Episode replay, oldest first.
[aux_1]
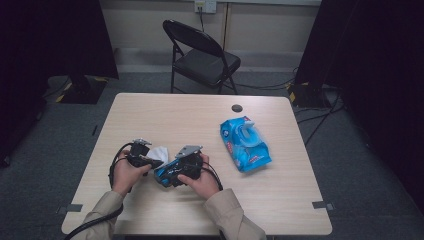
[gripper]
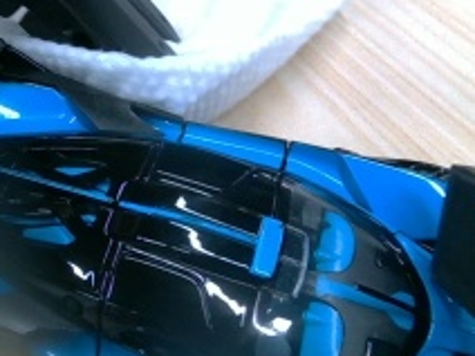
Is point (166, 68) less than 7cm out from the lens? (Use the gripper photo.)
no
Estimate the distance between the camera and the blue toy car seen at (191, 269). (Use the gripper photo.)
8.6cm
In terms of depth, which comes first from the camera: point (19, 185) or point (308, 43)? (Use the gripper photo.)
point (19, 185)
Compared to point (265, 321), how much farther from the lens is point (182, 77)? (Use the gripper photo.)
4.0cm
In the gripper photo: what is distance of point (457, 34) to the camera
16.9cm
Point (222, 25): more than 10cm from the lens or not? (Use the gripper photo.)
yes
